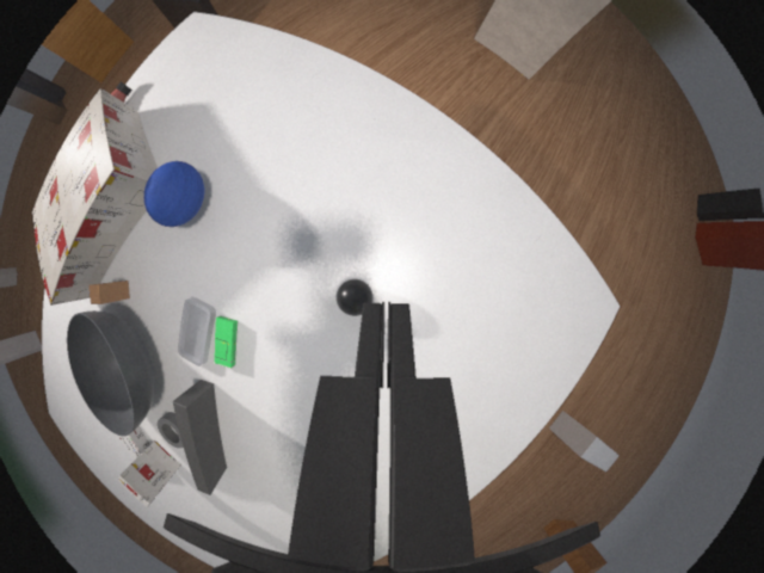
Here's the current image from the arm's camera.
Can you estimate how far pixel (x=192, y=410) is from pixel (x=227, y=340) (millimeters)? 85 millimetres
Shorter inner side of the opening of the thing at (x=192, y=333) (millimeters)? 30 millimetres
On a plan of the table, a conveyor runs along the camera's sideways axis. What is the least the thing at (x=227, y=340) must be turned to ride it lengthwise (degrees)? 78°
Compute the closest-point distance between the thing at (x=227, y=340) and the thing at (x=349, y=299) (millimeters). 109 millimetres
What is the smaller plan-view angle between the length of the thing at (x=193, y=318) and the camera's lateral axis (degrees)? 69°
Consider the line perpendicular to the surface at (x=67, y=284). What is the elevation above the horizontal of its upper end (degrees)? 0°
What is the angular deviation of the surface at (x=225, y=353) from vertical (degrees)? 89°
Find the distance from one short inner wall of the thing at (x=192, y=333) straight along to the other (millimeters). 63 millimetres
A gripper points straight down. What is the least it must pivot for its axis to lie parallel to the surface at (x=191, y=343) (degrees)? 89°
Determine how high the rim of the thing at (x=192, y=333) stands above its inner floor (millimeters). 8 millimetres
